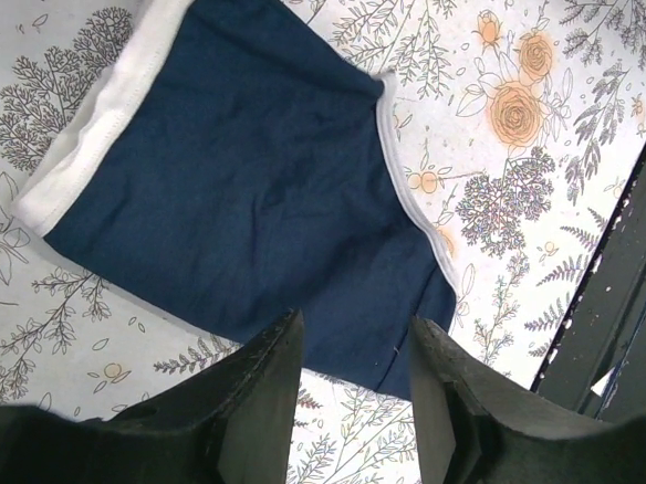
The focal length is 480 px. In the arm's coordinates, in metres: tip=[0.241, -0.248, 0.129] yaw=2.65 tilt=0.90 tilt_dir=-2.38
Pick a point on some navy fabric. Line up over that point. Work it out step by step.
Navy fabric: at (237, 218)
Spot straight below the gripper: (281, 298)
Error right in the image ≈ -0.023 m
Error up in the image ≈ 0.042 m
Image right, in the arm's axes = (cos(yaw), sin(yaw)) = (cos(2.65), sin(2.65)) = (-0.882, 0.472)
Image up, in the arm's axes = (-sin(yaw), cos(yaw)) = (-0.472, -0.882)
Move = error right × image right + error up × image up = -0.023 × (-0.882, 0.472) + 0.042 × (-0.472, -0.882) = (0.000, -0.048) m
New position = tip + move = (0.241, -0.248) + (0.000, -0.048) = (0.241, -0.296) m
Distance to move = √(0.000² + (-0.048)²) = 0.048 m
Lined up before moving (within 0.02 m)? 0.048 ≥ 0.02, so no
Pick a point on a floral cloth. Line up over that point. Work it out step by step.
Floral cloth: at (537, 76)
Spot straight below the gripper: (281, 298)
Error right in the image ≈ 0.169 m
Error up in the image ≈ 0.140 m
Image right, in the arm's axes = (cos(yaw), sin(yaw)) = (cos(2.65), sin(2.65)) = (-0.882, 0.472)
Image up, in the arm's axes = (-sin(yaw), cos(yaw)) = (-0.472, -0.882)
Move = error right × image right + error up × image up = 0.169 × (-0.882, 0.472) + 0.140 × (-0.472, -0.882) = (-0.215, -0.044) m
New position = tip + move = (0.241, -0.248) + (-0.215, -0.044) = (0.026, -0.292) m
Distance to move = √((-0.215)² + (-0.044)²) = 0.219 m
Lined up before moving (within 0.02 m)? 0.219 ≥ 0.02, so no
